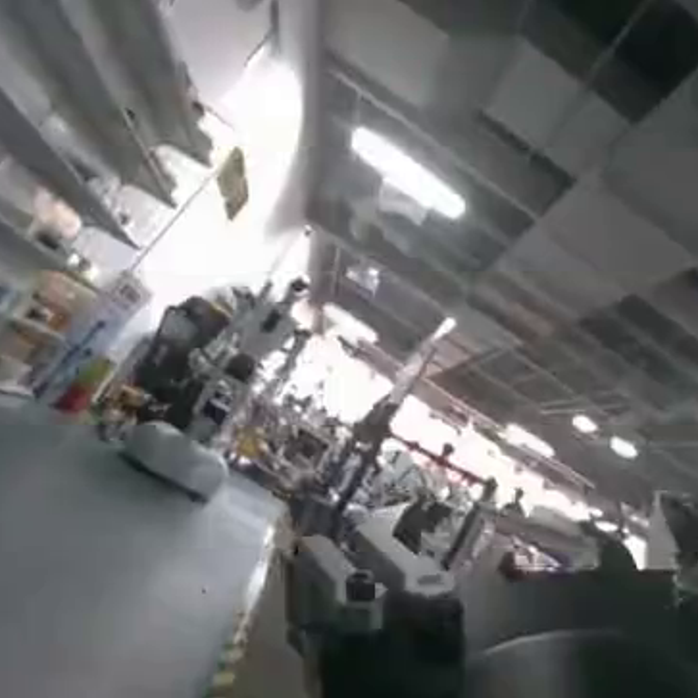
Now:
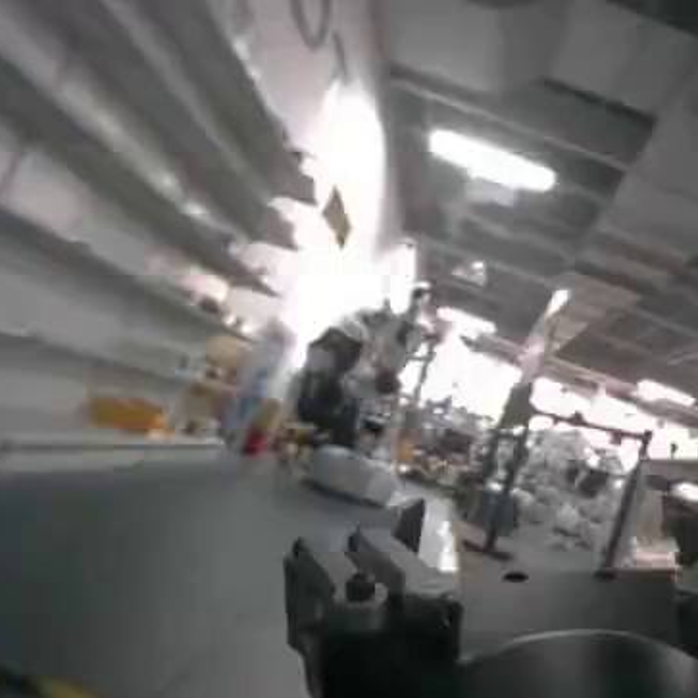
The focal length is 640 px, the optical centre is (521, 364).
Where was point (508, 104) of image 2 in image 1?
[439, 125]
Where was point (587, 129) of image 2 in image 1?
[507, 171]
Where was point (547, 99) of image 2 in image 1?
[476, 131]
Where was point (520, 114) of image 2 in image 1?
[446, 137]
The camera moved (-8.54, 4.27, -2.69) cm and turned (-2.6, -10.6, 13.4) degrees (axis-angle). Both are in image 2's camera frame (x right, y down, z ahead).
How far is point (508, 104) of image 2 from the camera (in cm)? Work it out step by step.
Match in image 1: (439, 125)
Lens distortion: small
Without the rotation = (439, 125) rotated by (2.6, 10.6, -13.4) degrees = (500, 107)
Parallax in x = 500 - 508 = -8 px, too small to triangulate
Depth by eye ≈ 555.3 cm
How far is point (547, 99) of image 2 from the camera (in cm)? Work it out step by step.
Match in image 1: (476, 131)
Lens distortion: small
Without the rotation = (476, 131) rotated by (2.6, 10.6, -13.4) degrees = (537, 102)
Parallax in x = 537 - 547 = -10 px
Pixels from centre = 537 - 521 = 16 px
Depth = (focal length * move right - pixels from centre * move ahead) / parallax = (640 * (-8.54) - 16 * (-2.69)) / (-10) = (-5465.6 - (-43.04)) / (-10) = -5422.56 / (-10) = 542.3 cm
